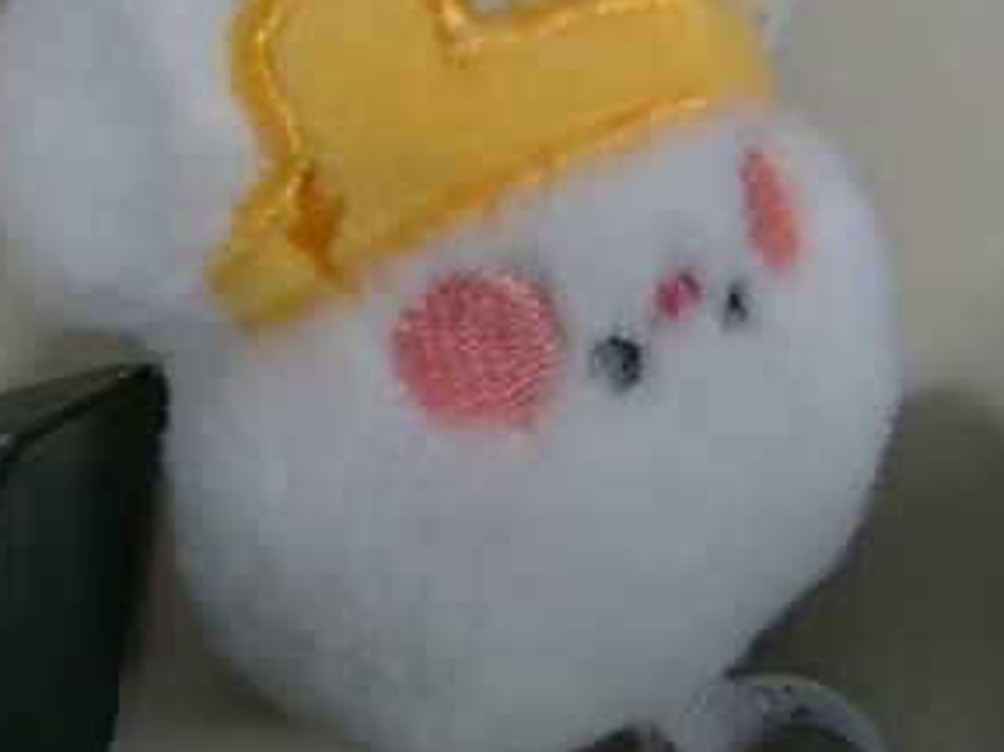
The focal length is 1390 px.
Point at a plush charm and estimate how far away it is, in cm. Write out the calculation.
Location: (460, 204)
Edge pixels: (168, 379), (769, 69)
Size in the image = √((769 - 168)² + (379 - 69)²) = 676 px
Physical size ≈ 4.5 cm
Distance from the camera = focal length × physical size / size in the image = 1390 × 4.5 / 676 = 9.3 cm
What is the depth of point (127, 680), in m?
0.10
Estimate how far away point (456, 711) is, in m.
0.08
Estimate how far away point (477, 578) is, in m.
0.08
